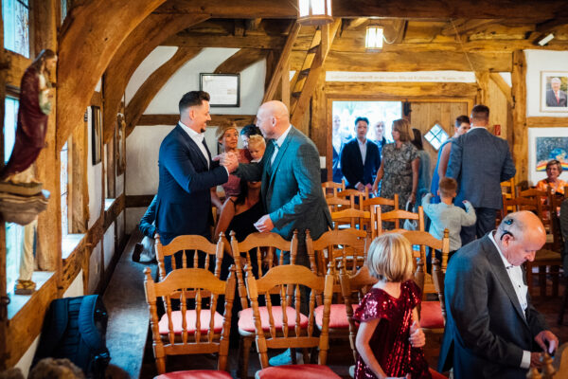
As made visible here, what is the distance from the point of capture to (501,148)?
6020 mm

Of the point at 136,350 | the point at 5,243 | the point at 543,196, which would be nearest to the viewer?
the point at 5,243

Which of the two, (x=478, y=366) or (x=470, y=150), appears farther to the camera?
(x=470, y=150)

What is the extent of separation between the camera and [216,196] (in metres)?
5.22

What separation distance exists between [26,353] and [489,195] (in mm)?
4324

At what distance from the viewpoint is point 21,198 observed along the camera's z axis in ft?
7.97

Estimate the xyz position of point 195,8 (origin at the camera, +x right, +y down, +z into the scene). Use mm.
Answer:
(-894, -1831, 6527)

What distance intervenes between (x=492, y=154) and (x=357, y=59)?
4.46m

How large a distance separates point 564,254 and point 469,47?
5.72 metres

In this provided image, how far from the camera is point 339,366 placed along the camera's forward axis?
438 cm

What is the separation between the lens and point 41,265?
3508 millimetres

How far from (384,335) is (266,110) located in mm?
1976

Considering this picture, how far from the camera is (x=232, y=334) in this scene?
468 centimetres

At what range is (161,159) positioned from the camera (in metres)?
4.29

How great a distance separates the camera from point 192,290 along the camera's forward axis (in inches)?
170

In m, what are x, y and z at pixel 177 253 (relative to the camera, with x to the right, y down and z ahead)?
(-0.80, 0.48, 4.88)

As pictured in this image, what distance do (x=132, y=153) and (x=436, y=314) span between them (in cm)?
597

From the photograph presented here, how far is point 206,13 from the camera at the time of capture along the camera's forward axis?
6598mm

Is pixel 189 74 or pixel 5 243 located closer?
pixel 5 243

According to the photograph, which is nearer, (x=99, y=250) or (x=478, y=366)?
(x=478, y=366)

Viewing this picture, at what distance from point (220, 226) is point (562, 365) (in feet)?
9.74

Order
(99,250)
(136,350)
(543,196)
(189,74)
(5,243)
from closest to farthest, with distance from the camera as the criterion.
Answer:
(5,243), (136,350), (99,250), (543,196), (189,74)

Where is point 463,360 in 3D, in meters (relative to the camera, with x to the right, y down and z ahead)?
(0.85, 0.81, 3.05)
